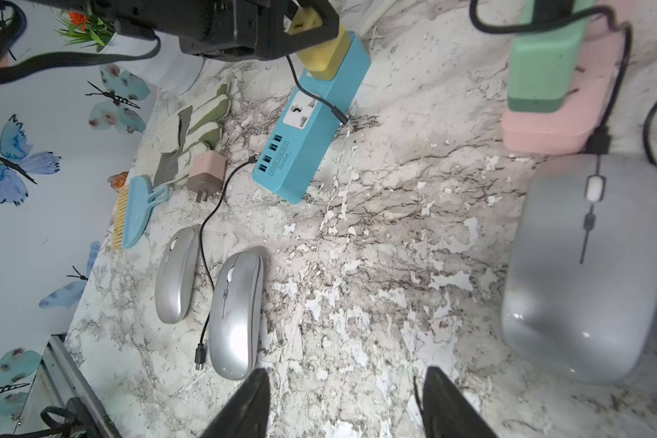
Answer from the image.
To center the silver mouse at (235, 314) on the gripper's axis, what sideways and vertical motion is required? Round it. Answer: 9 cm to the left; 8 cm down
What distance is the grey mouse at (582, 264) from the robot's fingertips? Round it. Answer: ~13 cm
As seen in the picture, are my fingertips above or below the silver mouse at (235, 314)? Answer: below
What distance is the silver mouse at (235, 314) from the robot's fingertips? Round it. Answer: ~17 cm
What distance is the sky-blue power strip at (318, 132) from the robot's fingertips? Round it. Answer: ~21 cm
